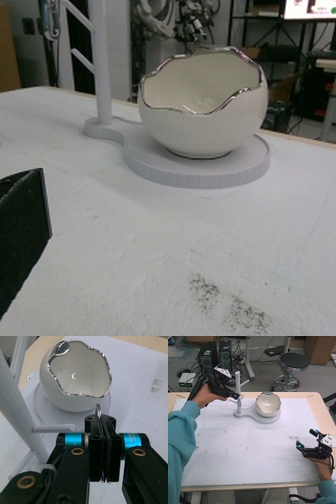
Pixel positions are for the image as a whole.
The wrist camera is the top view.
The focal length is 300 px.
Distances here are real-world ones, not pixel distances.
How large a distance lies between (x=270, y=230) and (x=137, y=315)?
124mm

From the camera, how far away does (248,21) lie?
9.588ft

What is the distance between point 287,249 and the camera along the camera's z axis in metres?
0.22

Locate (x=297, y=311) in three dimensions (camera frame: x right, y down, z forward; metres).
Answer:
(0.072, 0.080, 0.170)

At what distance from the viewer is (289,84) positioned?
2522 mm

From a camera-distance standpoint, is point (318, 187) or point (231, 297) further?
point (318, 187)

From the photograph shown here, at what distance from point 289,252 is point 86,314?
5.52 inches

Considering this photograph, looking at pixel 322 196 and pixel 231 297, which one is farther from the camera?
pixel 322 196

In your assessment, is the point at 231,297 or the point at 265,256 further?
the point at 265,256

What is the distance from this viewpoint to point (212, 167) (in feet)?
1.00

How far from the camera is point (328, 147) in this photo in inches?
15.60

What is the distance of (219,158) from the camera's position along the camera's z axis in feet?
1.06

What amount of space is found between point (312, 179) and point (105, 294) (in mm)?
237

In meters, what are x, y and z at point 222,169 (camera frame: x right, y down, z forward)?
(0.052, 0.002, 0.298)

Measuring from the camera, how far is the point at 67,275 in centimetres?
19.2

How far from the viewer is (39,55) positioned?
88.36 inches

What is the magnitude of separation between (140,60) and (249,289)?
10.168 feet
